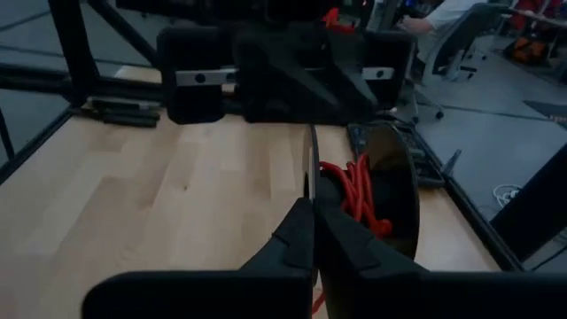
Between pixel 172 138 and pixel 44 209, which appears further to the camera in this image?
pixel 172 138

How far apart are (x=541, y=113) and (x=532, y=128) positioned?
2.061ft

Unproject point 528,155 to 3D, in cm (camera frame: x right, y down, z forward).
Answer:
(213.6, -4.9, 251.0)

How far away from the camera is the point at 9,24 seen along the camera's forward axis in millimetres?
2685

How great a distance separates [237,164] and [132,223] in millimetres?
193

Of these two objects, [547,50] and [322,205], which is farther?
[547,50]

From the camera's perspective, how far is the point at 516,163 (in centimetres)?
236.3

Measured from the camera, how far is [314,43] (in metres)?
0.207

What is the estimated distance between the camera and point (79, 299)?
297 mm

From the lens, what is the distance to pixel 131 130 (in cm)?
53.4

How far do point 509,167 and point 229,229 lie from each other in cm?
268.9

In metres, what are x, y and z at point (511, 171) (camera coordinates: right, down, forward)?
(1.783, 0.082, 2.252)

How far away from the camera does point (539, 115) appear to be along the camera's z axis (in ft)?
10.998

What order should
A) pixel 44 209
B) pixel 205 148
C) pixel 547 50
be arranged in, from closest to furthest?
pixel 44 209
pixel 205 148
pixel 547 50

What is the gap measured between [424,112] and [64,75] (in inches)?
116.25

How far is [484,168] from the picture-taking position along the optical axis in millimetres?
2227

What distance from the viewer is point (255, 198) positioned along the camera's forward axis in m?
0.456

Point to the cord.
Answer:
[355, 191]
